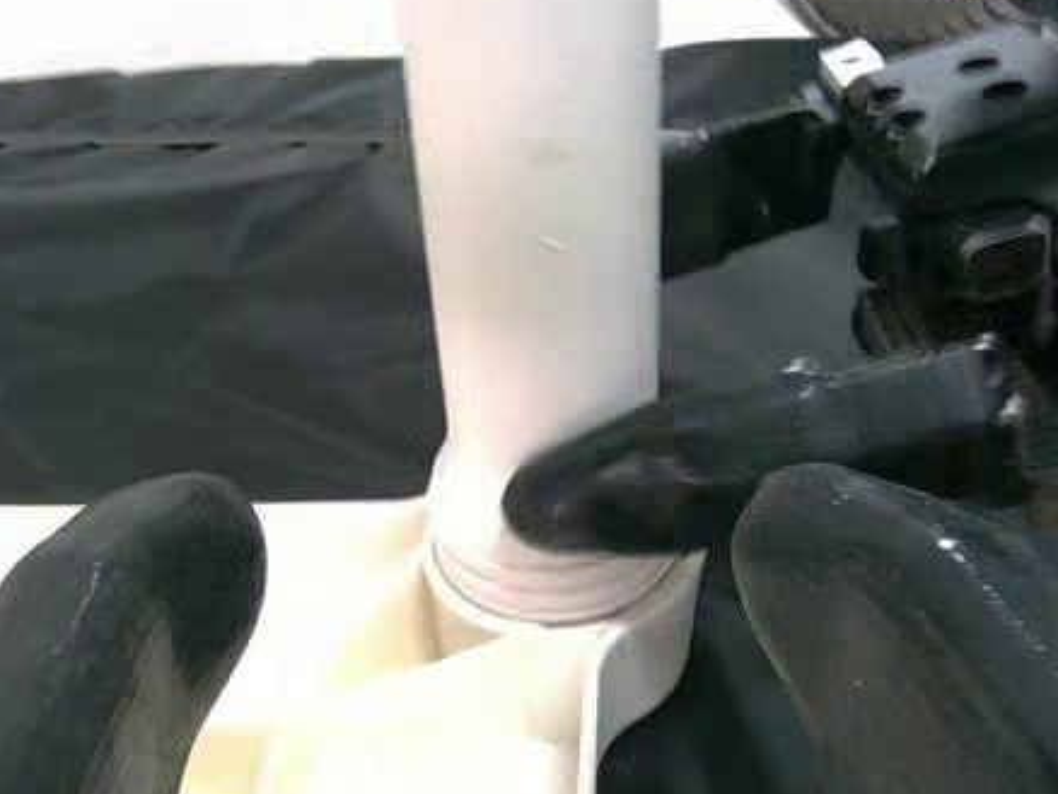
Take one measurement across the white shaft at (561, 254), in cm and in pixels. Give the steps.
True size: about 3.7 cm
Opposite edges: (428, 254), (658, 254)
Size in pixels = 658 - 428 = 230 px
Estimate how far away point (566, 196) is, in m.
0.146
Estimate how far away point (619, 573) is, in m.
0.174
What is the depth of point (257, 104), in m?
0.499
